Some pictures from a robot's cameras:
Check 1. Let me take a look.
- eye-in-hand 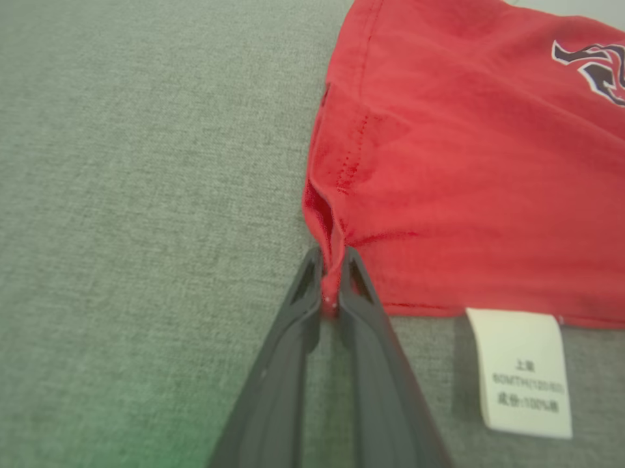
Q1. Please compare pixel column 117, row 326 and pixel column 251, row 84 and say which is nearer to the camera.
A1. pixel column 117, row 326

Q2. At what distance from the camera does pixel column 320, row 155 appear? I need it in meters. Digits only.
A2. 0.130

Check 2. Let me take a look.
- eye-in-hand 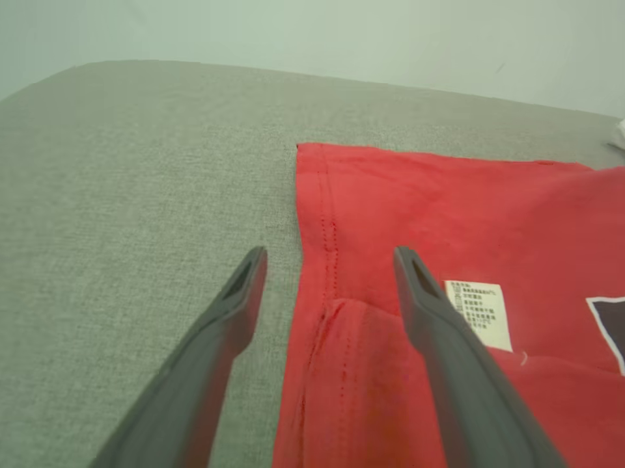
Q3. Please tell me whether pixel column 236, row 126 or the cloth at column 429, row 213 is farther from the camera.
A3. pixel column 236, row 126

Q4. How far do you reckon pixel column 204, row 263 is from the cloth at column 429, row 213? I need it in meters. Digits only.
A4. 0.131

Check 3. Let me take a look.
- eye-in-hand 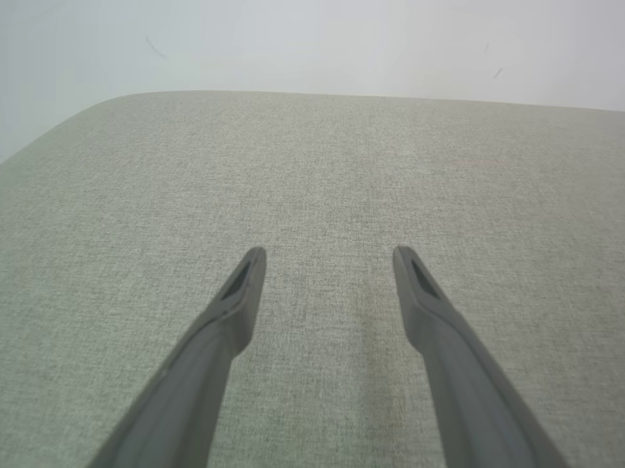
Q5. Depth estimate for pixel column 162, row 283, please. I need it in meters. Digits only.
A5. 0.172

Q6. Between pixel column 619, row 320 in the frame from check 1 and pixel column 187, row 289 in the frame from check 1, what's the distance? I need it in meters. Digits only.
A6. 0.144

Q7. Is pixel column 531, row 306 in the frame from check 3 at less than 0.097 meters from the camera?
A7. No

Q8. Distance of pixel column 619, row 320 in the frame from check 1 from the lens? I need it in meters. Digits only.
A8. 0.100

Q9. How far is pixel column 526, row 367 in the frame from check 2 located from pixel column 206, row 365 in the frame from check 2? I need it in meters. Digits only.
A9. 0.127

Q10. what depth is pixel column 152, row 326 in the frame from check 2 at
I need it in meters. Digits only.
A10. 0.134

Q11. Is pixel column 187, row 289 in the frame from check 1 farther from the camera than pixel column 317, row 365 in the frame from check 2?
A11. No

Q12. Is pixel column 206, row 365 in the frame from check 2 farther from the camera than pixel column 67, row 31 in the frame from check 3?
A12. No

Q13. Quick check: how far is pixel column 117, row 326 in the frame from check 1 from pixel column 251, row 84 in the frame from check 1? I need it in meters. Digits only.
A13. 0.122

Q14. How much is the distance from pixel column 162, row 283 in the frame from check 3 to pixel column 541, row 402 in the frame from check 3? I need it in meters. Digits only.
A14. 0.190

